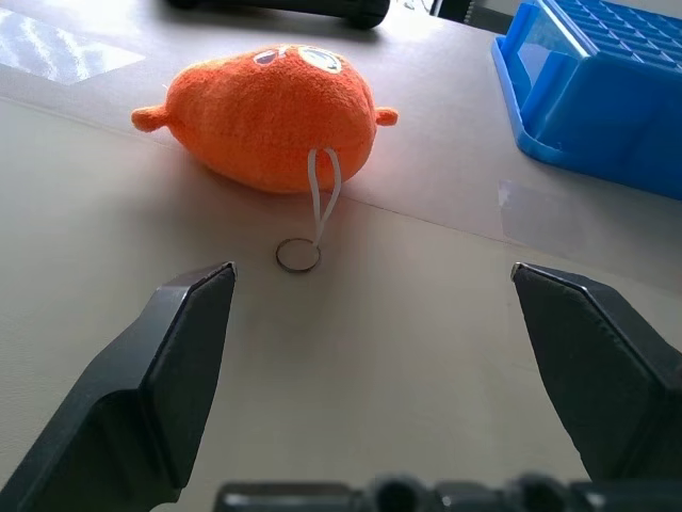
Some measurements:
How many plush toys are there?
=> Just one.
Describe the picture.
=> An open black gripper faces an orange plush toy with a metal ring on a white loop, lying on a pale surface near a blue plastic rack-like object, with part of a black object at the top edge.
Checking: how far is the orange toy located at <261, 115> from my camera right now? Roughly is fine. Tell me briefly.
=> Its depth is about 7 inches.
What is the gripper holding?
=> The gripper is open and isn't holding anything.
How far off is the spot at <123, 397> from whoever took this picture? Roughly is fine. Tell me briefly.
=> 2 inches or so.
What's the z-distance of the spot at <614, 43> from the camera? Roughly is fine. Tell me briefly.
=> About 11 inches.
